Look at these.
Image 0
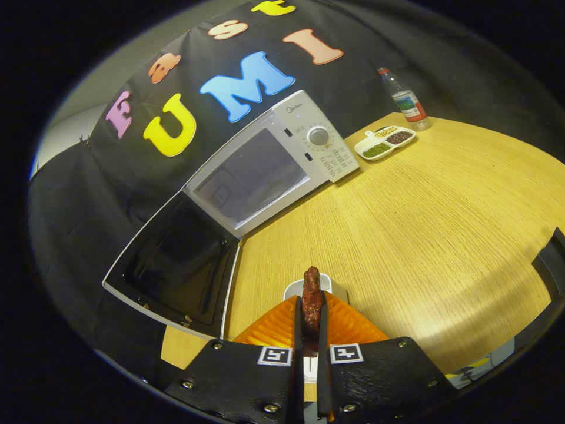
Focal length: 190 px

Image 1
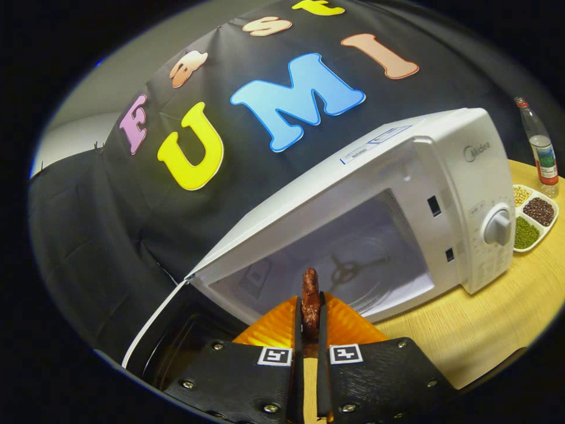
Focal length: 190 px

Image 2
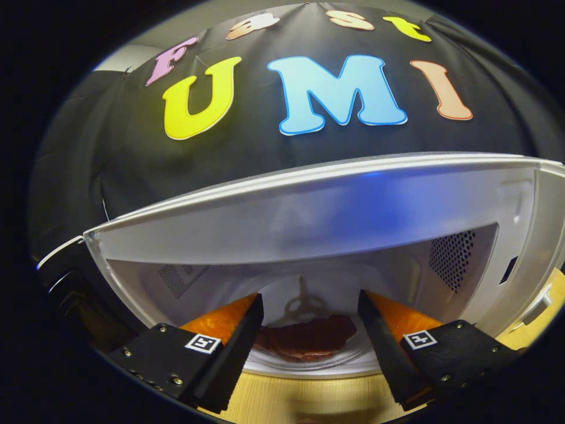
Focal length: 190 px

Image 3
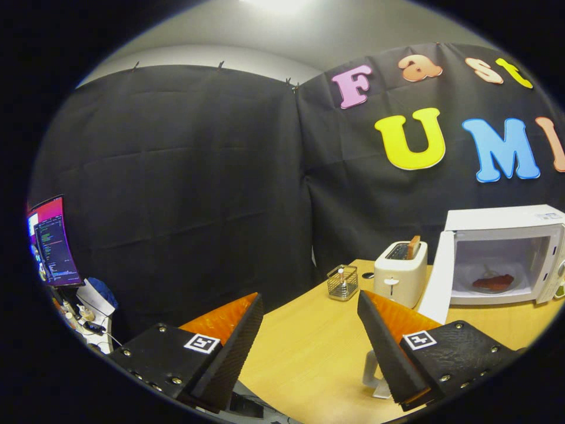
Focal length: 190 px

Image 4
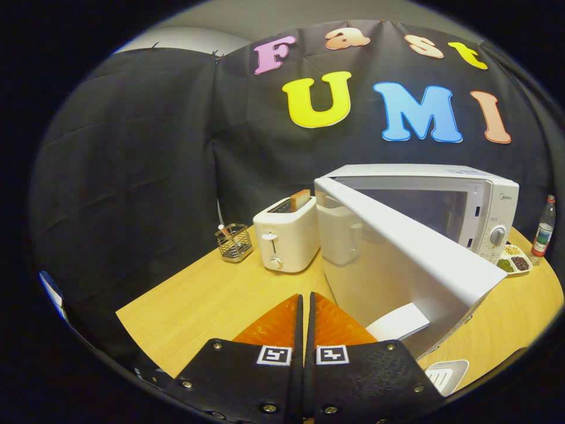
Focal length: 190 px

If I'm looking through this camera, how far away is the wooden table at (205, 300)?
Around 399 mm.
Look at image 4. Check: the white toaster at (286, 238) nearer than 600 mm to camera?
Yep.
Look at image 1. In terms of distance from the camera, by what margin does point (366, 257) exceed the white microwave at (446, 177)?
Around 224 mm.
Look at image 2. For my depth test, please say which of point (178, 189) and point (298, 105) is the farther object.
Point (178, 189).
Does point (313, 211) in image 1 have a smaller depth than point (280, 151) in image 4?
Yep.
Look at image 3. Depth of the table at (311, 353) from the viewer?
Around 309 mm.
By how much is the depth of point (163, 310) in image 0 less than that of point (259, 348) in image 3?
141 mm.
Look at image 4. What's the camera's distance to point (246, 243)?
Around 604 mm.
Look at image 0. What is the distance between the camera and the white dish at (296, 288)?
Around 214 mm.
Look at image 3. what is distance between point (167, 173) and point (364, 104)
Around 970 mm.
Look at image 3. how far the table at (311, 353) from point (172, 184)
Around 775 mm.
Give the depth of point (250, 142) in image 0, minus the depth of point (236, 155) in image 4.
-542 mm.
